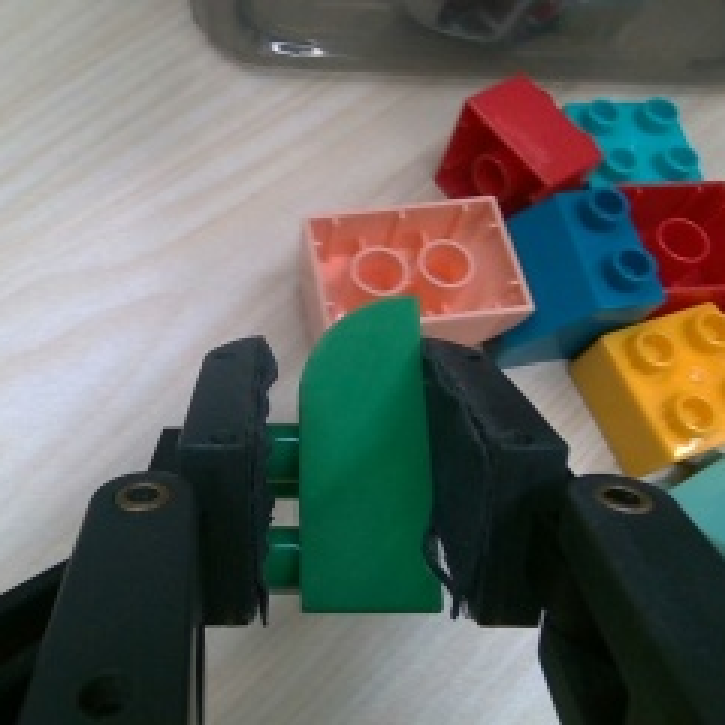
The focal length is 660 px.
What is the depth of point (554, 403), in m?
0.165
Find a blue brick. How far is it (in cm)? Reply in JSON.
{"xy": [587, 273], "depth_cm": 14.7}
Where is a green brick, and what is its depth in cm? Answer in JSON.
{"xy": [370, 460], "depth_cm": 9.6}
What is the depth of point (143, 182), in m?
0.186
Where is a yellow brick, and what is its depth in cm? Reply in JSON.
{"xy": [678, 388], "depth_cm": 14.7}
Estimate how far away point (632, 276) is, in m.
0.142
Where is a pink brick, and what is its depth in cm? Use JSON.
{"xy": [418, 273], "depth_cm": 15.4}
